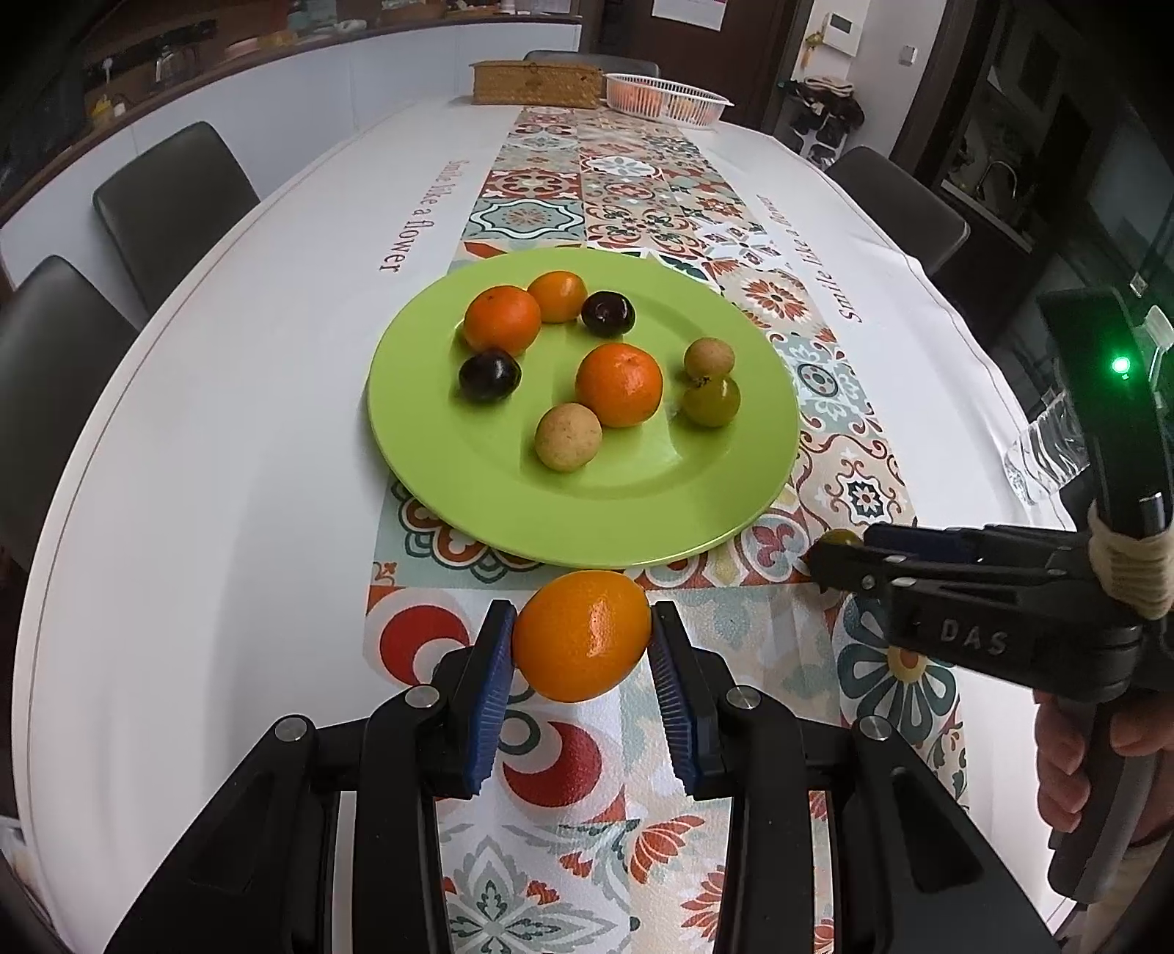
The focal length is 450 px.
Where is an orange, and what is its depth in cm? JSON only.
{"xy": [581, 635], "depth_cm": 10.4}
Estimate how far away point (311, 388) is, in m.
0.22
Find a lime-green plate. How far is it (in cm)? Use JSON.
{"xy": [455, 470], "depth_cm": 18.3}
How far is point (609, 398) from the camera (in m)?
0.19
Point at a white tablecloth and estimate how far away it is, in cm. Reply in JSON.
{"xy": [220, 440], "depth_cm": 19.3}
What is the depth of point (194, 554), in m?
0.16
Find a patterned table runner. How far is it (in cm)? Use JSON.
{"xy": [646, 183], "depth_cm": 40.9}
